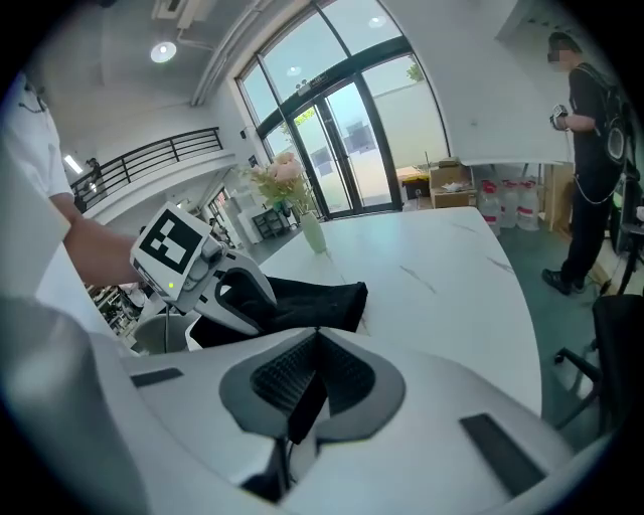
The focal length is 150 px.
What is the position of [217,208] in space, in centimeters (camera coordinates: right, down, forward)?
(-371.7, -159.0, 480.1)

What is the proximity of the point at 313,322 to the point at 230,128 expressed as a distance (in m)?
4.922

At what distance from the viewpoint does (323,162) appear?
280.1cm

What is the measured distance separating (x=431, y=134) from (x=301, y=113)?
2.367 metres

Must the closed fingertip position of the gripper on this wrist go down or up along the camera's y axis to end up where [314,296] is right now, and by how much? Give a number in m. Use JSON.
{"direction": "down", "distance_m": 0.028}

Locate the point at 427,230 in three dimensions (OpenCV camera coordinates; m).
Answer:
(0.283, -0.057, 0.351)

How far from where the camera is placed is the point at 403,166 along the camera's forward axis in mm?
2121

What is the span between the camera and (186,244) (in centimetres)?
13.2

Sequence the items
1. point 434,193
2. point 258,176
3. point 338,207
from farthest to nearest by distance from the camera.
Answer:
point 338,207 → point 434,193 → point 258,176

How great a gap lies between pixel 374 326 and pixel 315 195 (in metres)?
3.391

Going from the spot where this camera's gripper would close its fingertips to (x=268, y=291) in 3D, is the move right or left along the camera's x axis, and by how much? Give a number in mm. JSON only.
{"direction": "left", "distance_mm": 73}

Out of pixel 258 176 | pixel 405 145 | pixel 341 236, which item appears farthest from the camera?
pixel 405 145

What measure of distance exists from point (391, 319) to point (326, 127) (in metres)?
3.231

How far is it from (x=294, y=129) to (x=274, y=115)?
0.638 m

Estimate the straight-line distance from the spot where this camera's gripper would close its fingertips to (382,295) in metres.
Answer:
0.180

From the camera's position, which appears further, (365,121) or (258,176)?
(365,121)

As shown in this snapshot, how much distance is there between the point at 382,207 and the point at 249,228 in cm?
358.0

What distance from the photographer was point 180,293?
0.130 m

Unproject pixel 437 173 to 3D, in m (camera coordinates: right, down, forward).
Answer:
(1.441, -0.971, 1.465)

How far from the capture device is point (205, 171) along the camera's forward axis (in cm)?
293.1

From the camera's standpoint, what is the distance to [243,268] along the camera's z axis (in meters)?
0.205

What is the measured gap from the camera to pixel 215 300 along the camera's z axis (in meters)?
0.162

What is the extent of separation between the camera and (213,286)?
16.6 centimetres

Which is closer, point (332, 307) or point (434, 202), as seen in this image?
point (332, 307)

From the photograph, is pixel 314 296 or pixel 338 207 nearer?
pixel 314 296

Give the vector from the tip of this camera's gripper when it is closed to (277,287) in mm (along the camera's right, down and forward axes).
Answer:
(-88, 24, 217)

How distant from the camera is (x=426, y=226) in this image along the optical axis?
36.7 centimetres
